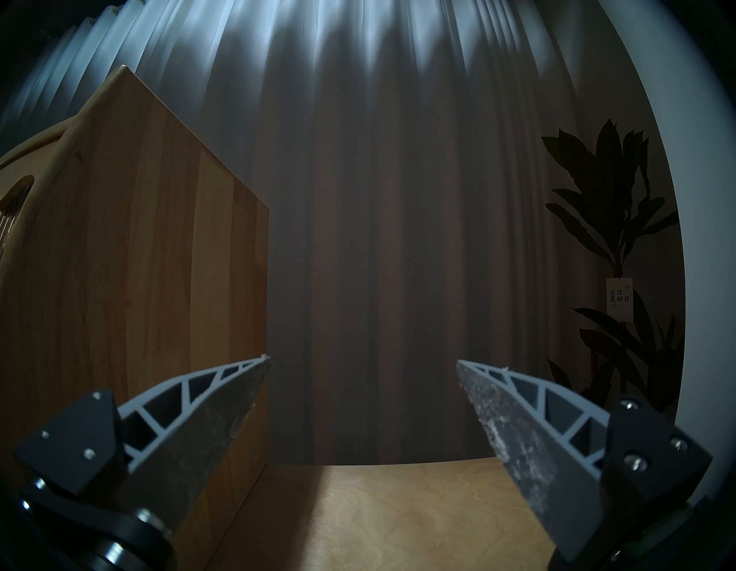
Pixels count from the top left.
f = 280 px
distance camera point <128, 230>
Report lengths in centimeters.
14.9 centimeters.
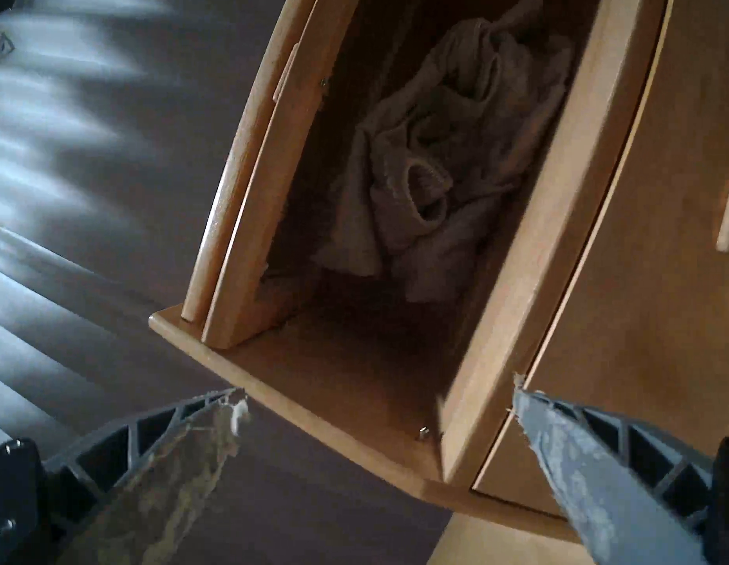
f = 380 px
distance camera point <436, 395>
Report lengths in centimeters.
29.7 centimeters.
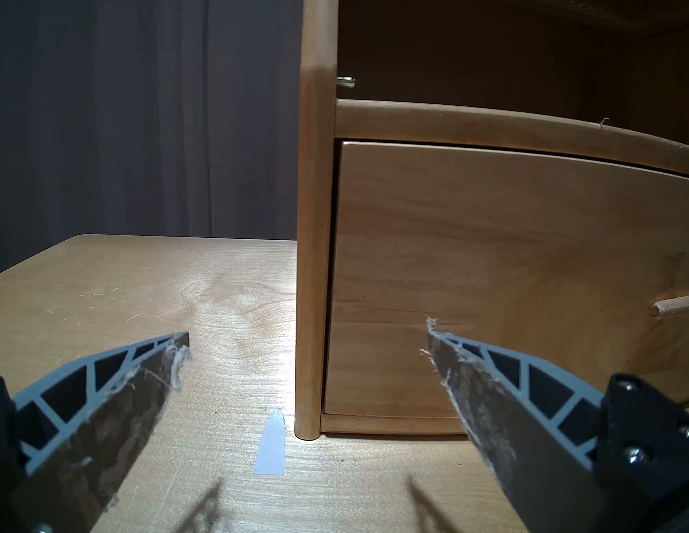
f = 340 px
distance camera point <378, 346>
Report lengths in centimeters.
16.7 centimeters.
